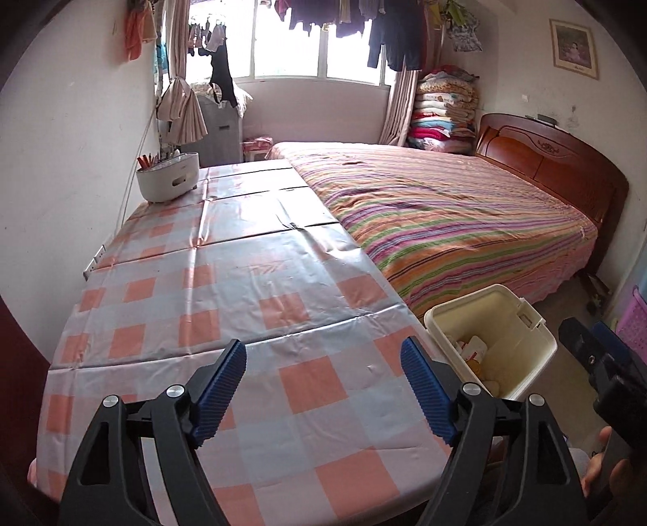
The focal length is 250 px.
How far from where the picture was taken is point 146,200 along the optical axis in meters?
0.641

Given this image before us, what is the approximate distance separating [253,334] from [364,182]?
0.627 meters

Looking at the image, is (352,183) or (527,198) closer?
(352,183)

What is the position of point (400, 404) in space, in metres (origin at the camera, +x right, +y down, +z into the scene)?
(0.076, 0.128, 0.213)

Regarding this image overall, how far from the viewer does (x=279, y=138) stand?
2382mm

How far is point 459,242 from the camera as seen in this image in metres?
0.472

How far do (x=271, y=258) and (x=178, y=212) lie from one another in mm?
356

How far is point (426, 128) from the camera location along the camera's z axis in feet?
7.245

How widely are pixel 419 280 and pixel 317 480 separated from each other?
1.170 ft

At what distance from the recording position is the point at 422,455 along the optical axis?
16.7 centimetres

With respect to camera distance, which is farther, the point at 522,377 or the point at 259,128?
the point at 259,128

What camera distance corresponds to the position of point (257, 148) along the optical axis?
209.3 cm

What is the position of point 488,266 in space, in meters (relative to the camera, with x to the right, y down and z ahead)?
(0.395, -0.020, 0.499)

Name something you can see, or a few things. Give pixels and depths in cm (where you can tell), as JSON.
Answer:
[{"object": "checked tablecloth", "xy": [242, 283], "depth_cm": 35.1}, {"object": "striped cover", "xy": [445, 211], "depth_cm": 58.4}, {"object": "purple basket", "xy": [636, 328]}]

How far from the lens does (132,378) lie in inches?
8.05

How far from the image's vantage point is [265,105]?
211.4 centimetres

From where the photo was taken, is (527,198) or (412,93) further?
(412,93)

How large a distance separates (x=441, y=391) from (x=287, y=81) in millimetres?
2872
